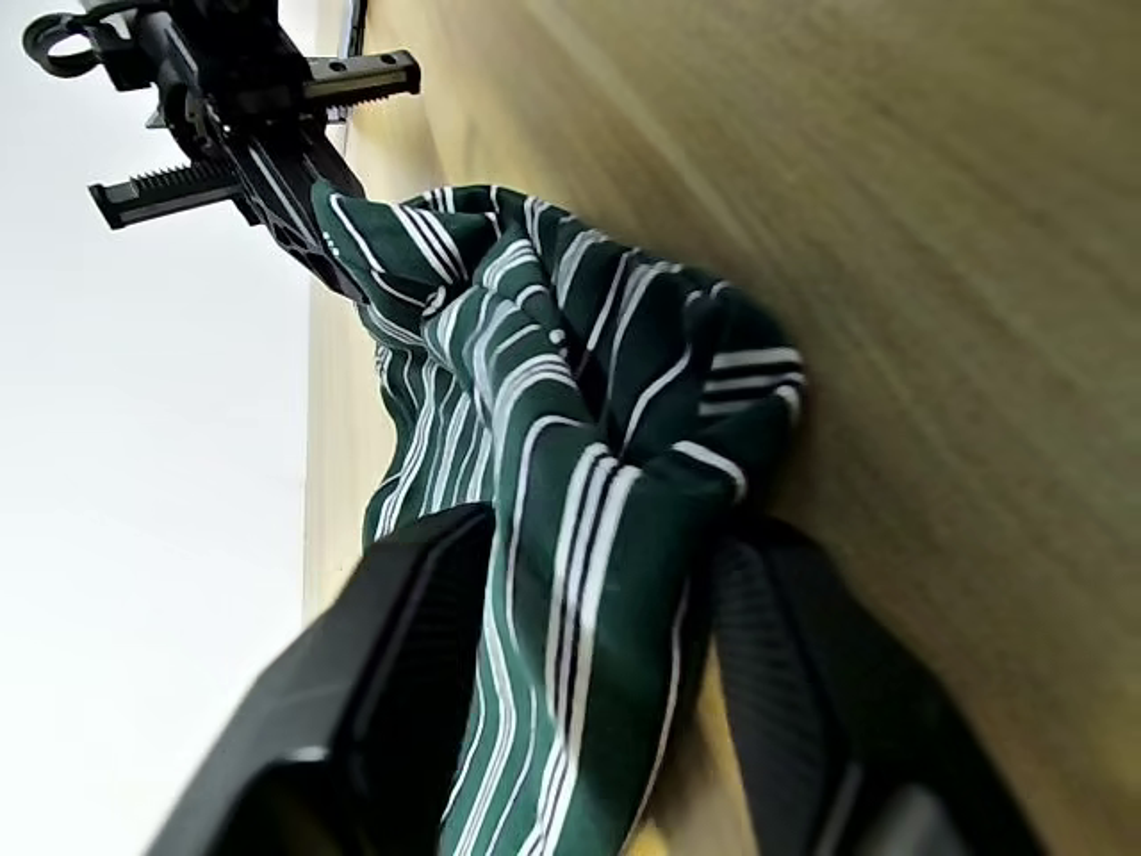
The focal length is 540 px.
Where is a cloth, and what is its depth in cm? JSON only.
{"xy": [589, 534], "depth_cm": 9.2}
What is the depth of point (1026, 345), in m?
0.06
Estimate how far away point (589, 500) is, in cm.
9.3
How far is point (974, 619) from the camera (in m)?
0.06
